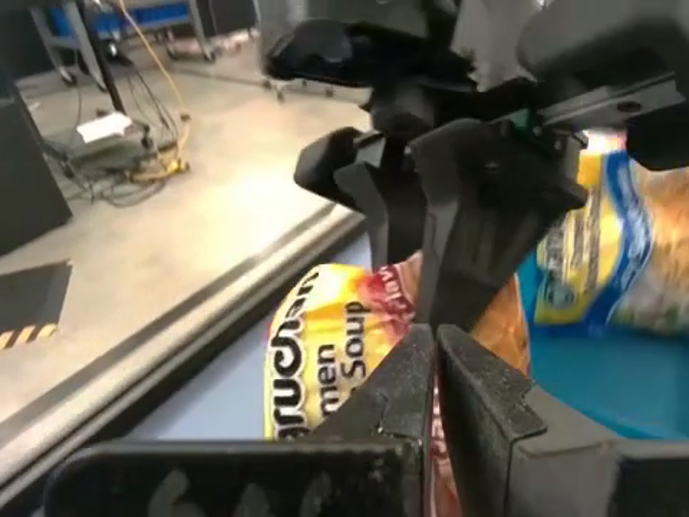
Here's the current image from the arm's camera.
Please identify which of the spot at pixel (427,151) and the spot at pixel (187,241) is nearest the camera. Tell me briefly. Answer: The spot at pixel (427,151), I think.
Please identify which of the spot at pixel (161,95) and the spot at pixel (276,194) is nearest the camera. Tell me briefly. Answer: The spot at pixel (276,194), I think.
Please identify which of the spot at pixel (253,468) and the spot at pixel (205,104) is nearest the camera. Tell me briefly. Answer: The spot at pixel (253,468), I think.
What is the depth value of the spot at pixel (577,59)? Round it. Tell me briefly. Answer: Roughly 0.1 meters from the viewpoint.
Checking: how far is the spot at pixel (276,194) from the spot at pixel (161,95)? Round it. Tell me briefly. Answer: Around 2.0 meters.
